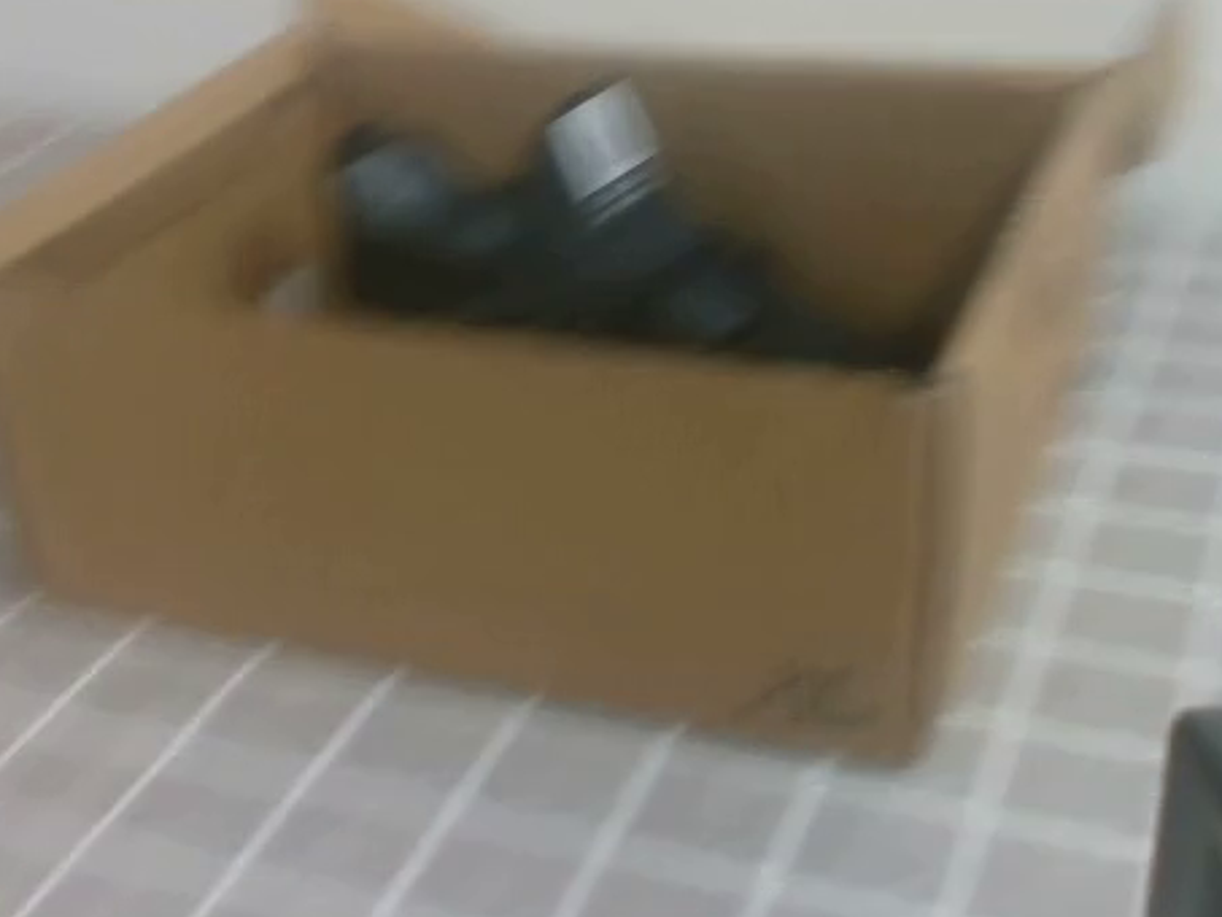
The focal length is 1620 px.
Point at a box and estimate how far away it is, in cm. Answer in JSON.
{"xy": [462, 505], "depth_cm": 47.5}
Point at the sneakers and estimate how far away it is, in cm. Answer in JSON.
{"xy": [570, 233], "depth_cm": 56.7}
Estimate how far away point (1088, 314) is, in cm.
58.6
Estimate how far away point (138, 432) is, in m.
0.508
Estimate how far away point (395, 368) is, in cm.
45.5
